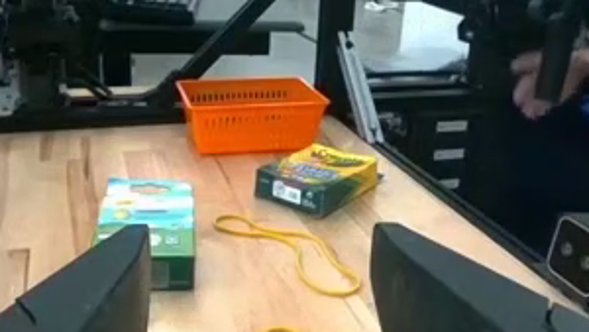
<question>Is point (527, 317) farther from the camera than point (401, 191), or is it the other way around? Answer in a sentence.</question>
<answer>Point (401, 191) is more distant.</answer>
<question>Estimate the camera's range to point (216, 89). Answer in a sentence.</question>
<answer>It's 29.4 inches away.</answer>
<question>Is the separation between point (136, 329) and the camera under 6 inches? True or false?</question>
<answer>true</answer>
